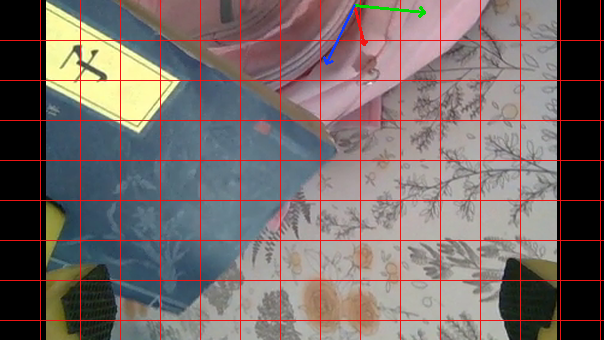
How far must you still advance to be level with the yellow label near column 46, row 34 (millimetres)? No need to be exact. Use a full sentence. The forward distance from the fingertips along the approach axis to the yellow label near column 46, row 34 is 92 millimeters.
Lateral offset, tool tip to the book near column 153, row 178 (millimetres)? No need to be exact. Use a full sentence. The left-right offset of the book near column 153, row 178 with respect to the end effector is 65 millimeters left.
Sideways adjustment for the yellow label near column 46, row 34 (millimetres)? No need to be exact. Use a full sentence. The TCP must translate sideways to align with the yellow label near column 46, row 34, by 91 millimeters left.
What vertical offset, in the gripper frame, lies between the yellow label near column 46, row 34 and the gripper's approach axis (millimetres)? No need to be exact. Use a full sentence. In the end effector frame, the vertical misalignment between the approach axis and the yellow label near column 46, row 34 is 25 millimeters up.
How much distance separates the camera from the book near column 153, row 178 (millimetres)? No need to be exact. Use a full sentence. The z-distance from the camera to the book near column 153, row 178 is 206 millimeters.
